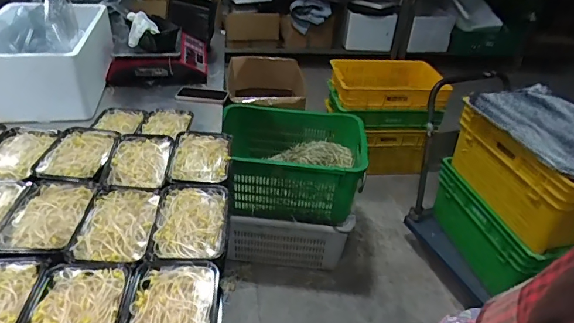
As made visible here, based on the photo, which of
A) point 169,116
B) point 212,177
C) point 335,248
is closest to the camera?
point 212,177

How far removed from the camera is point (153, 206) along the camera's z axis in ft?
2.456

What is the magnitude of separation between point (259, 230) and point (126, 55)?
0.827m

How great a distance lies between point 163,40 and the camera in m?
1.370

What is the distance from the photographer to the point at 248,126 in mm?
1943

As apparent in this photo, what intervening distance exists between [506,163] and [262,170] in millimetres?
883

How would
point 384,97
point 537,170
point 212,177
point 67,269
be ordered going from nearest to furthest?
point 67,269 < point 212,177 < point 537,170 < point 384,97

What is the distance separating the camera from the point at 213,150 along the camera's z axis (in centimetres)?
89.5

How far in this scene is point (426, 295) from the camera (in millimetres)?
1820

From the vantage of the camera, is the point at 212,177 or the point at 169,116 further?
the point at 169,116

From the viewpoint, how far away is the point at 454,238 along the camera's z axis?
1860 millimetres

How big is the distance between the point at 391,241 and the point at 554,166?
3.154ft

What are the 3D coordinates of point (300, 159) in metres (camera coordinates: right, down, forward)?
(0.055, -0.010, 1.731)

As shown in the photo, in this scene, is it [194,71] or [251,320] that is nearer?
[194,71]

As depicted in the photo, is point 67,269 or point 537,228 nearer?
point 67,269

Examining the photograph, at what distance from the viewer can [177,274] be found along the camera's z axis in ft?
2.029

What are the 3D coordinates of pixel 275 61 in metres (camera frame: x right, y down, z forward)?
(-0.069, -0.605, 2.510)

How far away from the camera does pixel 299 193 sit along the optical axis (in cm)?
163.0

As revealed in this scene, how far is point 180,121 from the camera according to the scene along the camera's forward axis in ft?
3.621

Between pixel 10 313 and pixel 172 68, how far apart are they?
1008 millimetres

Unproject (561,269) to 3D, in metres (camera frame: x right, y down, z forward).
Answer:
(0.185, 0.073, 0.278)

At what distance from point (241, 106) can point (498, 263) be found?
4.101 feet

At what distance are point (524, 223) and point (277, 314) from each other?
0.961m
